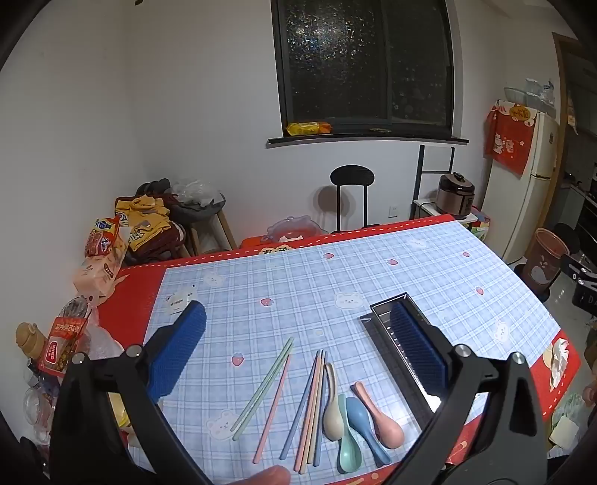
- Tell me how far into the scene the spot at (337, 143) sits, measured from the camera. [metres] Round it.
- 1.27 metres
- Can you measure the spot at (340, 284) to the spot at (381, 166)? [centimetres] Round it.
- 113 centimetres
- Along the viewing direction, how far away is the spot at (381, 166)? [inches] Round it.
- 55 inches
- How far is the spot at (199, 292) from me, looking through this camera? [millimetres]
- 552 millimetres
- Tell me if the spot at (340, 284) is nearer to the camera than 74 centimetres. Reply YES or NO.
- YES
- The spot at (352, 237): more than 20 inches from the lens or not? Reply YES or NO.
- YES
